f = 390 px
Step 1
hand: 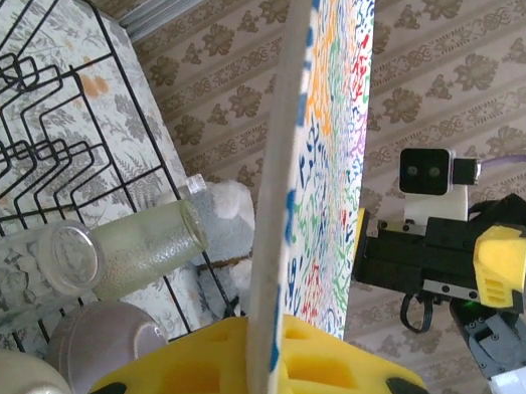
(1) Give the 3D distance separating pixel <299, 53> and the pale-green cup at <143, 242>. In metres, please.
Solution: 0.334 m
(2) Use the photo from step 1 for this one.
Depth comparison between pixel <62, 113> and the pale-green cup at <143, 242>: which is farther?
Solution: pixel <62, 113>
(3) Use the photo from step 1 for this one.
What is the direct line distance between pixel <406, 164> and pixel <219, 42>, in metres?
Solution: 0.582 m
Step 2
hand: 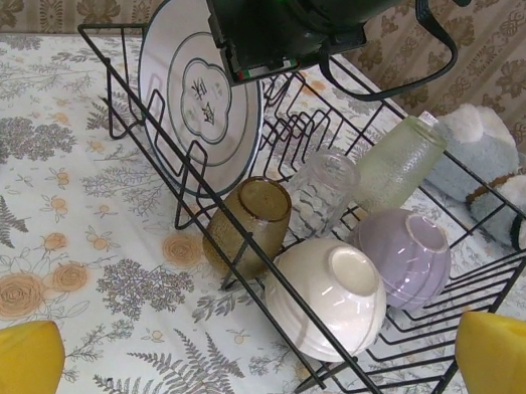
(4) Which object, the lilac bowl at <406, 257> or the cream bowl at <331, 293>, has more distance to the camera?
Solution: the lilac bowl
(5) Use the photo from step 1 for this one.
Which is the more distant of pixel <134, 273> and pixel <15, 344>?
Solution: pixel <134, 273>
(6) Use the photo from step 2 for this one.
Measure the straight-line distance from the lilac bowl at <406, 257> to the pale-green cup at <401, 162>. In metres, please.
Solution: 0.118 m
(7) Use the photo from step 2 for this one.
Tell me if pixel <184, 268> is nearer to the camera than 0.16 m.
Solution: nope
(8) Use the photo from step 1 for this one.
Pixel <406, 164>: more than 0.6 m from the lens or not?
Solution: nope
